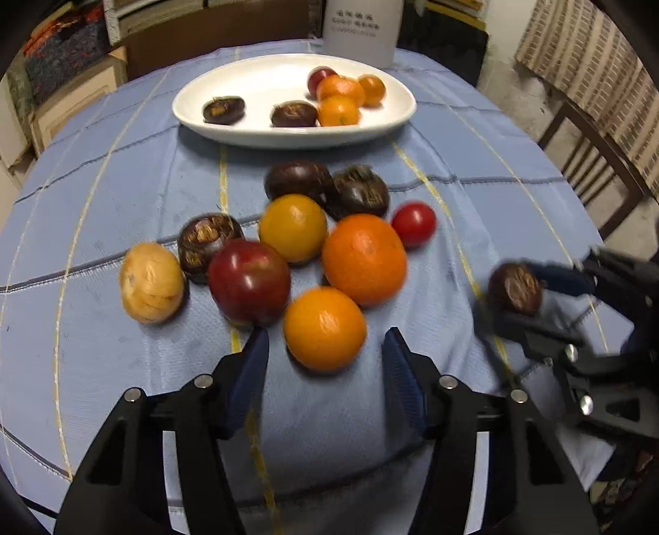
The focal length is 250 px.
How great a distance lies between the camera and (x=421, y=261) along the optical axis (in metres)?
0.153

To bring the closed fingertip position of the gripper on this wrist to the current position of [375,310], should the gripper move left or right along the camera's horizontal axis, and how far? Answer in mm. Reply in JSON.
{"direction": "right", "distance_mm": 27}

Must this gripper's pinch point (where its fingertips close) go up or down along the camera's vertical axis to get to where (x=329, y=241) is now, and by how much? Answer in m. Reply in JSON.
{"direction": "up", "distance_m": 0.048}

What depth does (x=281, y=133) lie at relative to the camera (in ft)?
0.493

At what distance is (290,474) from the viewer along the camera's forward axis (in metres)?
0.091

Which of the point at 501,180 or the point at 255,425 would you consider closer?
the point at 255,425

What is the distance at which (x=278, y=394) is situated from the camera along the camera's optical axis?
0.111 metres

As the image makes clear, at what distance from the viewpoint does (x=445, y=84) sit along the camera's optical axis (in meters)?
0.333

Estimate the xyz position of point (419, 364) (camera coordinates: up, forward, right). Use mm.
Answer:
(-36, 88, 36)

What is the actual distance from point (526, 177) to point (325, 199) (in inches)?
10.41

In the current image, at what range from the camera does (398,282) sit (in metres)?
0.118

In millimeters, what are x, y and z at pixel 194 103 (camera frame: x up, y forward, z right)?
(181, 202, -142)

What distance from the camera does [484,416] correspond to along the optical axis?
2.36 inches

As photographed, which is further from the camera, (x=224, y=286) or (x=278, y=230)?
(x=278, y=230)

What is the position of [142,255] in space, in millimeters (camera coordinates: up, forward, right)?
(8, 104, -93)

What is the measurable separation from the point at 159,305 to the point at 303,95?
0.268 m

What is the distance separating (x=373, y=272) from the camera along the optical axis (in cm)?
11.1

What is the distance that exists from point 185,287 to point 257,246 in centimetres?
6.0

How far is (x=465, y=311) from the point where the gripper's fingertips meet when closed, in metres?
0.087

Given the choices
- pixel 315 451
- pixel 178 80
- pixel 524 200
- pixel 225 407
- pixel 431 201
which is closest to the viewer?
pixel 225 407

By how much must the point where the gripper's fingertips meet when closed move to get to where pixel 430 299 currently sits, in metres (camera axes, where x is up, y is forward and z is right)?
(0.018, 0.010, 0.062)

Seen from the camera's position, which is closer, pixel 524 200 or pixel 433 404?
pixel 433 404

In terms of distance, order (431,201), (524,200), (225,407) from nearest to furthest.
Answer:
(225,407) → (431,201) → (524,200)

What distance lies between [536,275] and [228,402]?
17.1 cm

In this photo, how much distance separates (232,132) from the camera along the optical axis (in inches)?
5.90

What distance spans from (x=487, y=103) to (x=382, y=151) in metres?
0.326
